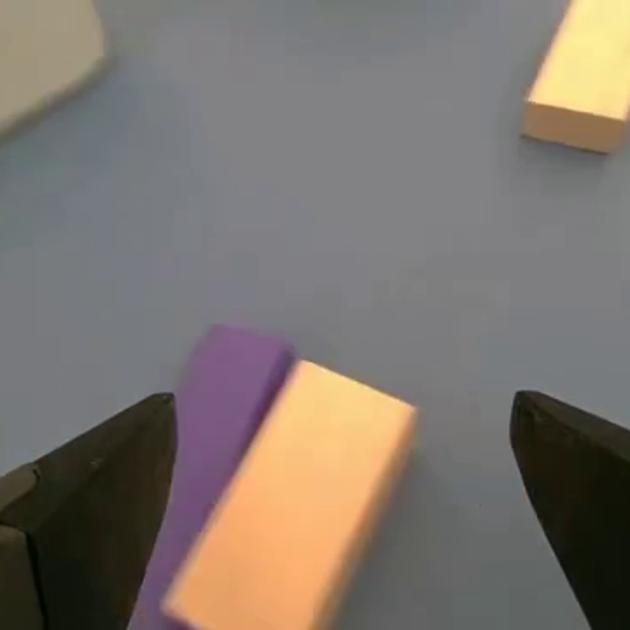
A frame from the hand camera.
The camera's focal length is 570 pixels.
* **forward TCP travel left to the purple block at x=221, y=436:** 1 inch
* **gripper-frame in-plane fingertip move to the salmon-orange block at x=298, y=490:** 0.8 cm to the left, 2.2 cm down
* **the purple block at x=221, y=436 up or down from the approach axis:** down
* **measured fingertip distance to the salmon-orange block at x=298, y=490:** 1 inch
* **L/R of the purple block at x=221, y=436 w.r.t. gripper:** left
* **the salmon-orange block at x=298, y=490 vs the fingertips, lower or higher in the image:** lower
